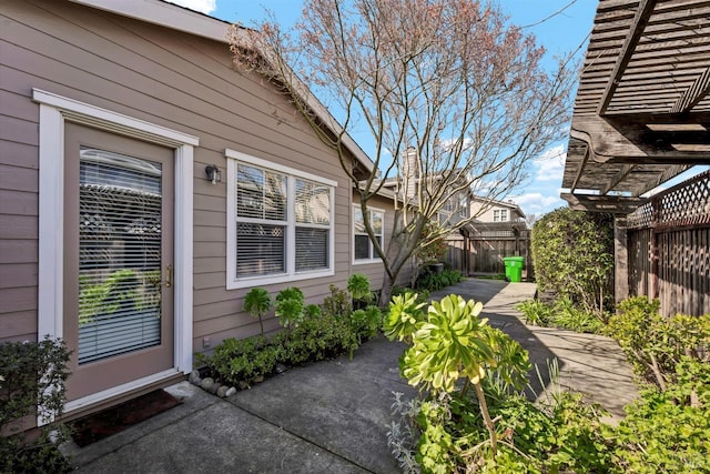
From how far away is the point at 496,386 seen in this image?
2.36 metres

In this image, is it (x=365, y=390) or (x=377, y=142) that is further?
(x=377, y=142)

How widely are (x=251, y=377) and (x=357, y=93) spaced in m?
4.15

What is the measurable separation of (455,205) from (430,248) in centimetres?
225

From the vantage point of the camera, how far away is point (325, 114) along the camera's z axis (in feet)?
16.1

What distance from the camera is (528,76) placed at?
486 centimetres

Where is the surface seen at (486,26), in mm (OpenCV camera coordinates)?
(1790, -2869, 4156)

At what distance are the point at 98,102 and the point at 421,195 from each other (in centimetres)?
457

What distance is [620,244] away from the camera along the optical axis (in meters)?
5.14

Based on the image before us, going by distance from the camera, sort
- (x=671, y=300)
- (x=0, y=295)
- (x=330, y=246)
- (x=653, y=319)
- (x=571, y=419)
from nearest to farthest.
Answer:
(x=571, y=419)
(x=0, y=295)
(x=653, y=319)
(x=671, y=300)
(x=330, y=246)

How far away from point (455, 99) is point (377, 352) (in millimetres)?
4310

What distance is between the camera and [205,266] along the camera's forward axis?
11.4ft

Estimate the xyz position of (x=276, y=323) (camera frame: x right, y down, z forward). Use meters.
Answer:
(-1.12, 1.24, 4.39)

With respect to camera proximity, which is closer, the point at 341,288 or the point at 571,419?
the point at 571,419

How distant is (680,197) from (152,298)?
5629 mm

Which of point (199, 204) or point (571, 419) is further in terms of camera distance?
point (199, 204)

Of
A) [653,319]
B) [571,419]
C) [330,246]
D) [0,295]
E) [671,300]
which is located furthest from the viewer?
[330,246]

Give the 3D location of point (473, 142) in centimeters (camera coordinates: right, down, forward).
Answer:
(221, -177, 572)

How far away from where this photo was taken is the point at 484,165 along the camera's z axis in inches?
236

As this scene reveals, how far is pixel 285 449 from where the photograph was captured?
2.22 meters

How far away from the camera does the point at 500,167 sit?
5855 mm

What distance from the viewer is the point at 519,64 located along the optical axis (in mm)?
4715

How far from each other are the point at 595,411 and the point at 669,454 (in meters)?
0.68
